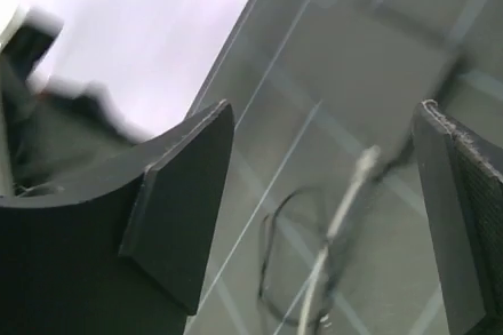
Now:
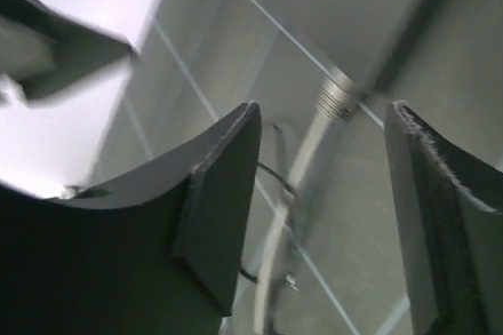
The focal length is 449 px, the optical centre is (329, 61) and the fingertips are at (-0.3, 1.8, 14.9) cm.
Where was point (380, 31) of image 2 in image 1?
[402, 117]
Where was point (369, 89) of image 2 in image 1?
[395, 159]
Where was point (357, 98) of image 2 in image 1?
[383, 166]
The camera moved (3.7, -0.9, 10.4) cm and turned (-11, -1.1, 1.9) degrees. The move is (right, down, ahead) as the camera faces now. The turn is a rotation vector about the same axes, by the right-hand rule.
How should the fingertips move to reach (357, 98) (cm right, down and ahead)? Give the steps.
Same point in image 1: (383, 166)
Lens distortion: small
Without the rotation = (383, 166) rotated by (11, 1.1, -1.9) degrees = (392, 76)
Disparity in x = 392 - 357 = 35 px
Pixels from centre = 392 - 329 = 63 px
Depth = (focal length · move right - pixels from centre · move ahead) / disparity = (449 · 3.7 - 63 · 10.4) / 35 = (1661.3 - 655.2) / 35 = 1006.1 / 35 = 28.7 cm
Right of the camera = (x - centre x) · depth / focal length = (357 - 329) · 28.7 / 449 = 1.8 cm
Down from the camera = (y - centre y) · depth / focal length = (98 - 61) · 28.7 / 449 = 2.4 cm
Offset = (right, down, depth) - fingertips = (1.8, 2.4, 28.7) - (-0.3, 1.8, 14.9) = (2.1, 0.6, 13.8) cm
Would closing now pinch that exact spot? no
